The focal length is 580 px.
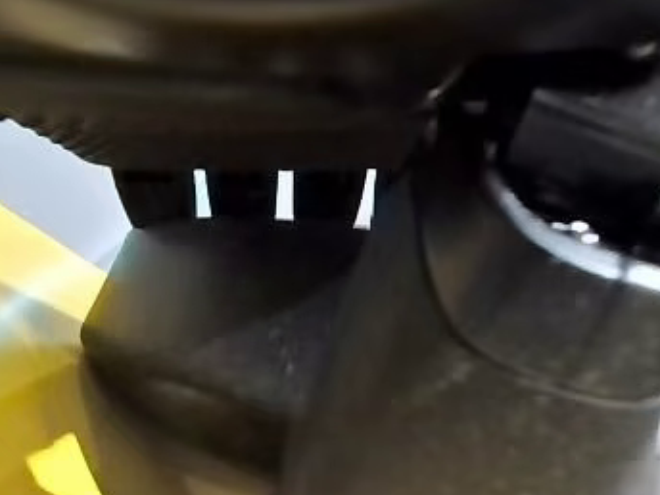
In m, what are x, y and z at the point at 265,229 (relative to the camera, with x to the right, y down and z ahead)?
(-0.010, -0.003, 0.088)

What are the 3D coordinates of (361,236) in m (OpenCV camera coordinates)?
(0.004, -0.001, 0.082)

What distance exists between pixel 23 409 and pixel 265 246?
4.5cm

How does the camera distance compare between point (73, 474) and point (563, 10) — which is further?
point (73, 474)

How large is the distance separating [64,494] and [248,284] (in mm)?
40

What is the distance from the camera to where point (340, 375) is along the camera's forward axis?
0.230 feet

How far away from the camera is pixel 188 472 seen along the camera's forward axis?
0.09 meters

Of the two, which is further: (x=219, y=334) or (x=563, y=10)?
(x=219, y=334)

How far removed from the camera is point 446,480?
6.4 cm

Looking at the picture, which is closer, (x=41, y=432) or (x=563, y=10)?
(x=563, y=10)

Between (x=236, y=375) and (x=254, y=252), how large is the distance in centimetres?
1.9

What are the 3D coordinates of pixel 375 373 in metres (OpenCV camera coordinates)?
(0.005, 0.014, 0.065)

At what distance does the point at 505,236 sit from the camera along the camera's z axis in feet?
0.18

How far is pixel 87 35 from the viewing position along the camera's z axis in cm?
5.2

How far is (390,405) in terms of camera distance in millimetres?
64

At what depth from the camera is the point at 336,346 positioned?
72mm

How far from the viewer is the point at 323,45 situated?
5.2cm

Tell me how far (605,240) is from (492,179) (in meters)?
0.01

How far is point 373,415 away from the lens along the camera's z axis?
6.6 cm
